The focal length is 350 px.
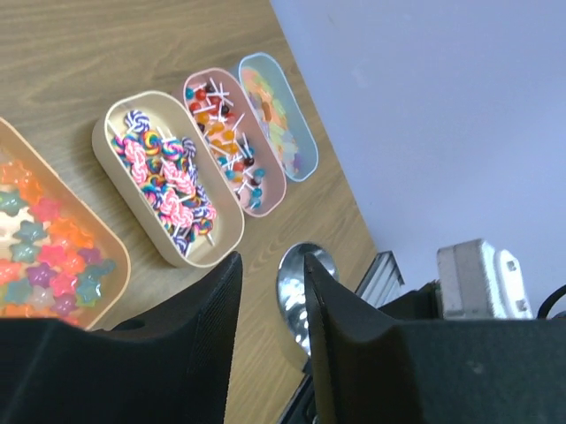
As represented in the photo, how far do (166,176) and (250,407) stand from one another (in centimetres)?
30.6

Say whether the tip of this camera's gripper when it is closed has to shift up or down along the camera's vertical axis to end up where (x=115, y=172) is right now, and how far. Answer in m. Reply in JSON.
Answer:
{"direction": "up", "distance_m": 0.061}

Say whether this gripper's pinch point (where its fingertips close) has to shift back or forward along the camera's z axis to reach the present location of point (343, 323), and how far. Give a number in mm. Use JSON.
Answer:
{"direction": "back", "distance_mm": 75}

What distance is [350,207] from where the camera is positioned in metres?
0.699

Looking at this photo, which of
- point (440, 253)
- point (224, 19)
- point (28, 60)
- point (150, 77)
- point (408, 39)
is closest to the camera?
point (440, 253)

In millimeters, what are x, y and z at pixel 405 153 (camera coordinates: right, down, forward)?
(225, -118, 648)

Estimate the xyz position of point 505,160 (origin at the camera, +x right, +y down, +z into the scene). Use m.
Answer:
(0.368, -0.093, 0.573)

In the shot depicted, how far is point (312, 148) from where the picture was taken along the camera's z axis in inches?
22.05

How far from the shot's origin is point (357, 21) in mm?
582

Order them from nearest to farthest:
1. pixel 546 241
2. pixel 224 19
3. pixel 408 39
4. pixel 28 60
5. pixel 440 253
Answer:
pixel 440 253, pixel 28 60, pixel 224 19, pixel 408 39, pixel 546 241

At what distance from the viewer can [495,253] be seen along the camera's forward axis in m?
0.170

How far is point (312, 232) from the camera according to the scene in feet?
1.937

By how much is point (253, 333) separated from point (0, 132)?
1.128 ft

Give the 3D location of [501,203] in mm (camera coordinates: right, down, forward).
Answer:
(384, -22, 608)

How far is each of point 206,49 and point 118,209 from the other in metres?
0.262

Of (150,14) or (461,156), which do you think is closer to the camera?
(150,14)

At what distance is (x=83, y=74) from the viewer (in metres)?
0.346

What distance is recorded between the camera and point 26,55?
0.311 metres

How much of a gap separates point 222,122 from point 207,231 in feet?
0.485

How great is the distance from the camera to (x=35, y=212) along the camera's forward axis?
0.291 m

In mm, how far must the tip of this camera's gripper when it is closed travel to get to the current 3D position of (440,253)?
91

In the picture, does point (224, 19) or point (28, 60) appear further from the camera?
point (224, 19)

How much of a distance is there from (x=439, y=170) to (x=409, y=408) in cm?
66.9

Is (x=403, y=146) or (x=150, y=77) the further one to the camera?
(x=403, y=146)

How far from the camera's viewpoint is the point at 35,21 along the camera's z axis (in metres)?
0.321

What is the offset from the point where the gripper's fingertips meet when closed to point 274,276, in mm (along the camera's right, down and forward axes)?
(-9, 69, 357)

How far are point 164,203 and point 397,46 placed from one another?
18.14 inches
